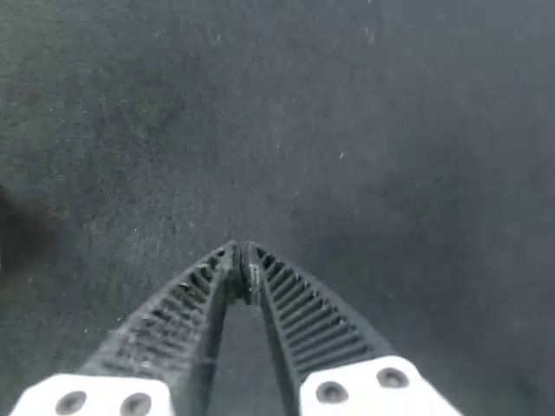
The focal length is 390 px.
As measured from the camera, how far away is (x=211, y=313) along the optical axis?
0.338 ft

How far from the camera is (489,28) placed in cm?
26.0

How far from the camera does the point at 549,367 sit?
0.654 feet

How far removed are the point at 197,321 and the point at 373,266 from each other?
12.8 centimetres

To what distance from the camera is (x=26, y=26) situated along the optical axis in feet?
0.740

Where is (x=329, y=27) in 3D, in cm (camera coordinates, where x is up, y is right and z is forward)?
(11.0, 3.6, 24.8)

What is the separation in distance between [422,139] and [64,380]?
0.693ft

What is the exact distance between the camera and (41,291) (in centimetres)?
18.5

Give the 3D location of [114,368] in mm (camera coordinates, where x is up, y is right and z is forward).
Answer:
(-35, -33, 83)

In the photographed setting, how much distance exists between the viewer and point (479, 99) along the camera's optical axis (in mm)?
242

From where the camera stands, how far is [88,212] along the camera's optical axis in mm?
197

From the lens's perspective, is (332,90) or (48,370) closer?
(48,370)

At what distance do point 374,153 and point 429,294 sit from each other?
81 millimetres

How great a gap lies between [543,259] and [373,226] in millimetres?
95

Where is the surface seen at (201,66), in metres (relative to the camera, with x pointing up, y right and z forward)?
(0.079, -0.041, 0.227)

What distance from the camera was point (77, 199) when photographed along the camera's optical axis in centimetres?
19.8

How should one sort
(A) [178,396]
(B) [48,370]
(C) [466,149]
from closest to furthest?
(A) [178,396] → (B) [48,370] → (C) [466,149]

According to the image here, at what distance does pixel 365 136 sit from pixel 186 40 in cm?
11.9

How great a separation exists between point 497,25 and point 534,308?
0.182 m

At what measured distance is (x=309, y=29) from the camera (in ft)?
0.805

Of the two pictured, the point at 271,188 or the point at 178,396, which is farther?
the point at 271,188

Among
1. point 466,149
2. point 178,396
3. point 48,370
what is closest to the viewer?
point 178,396
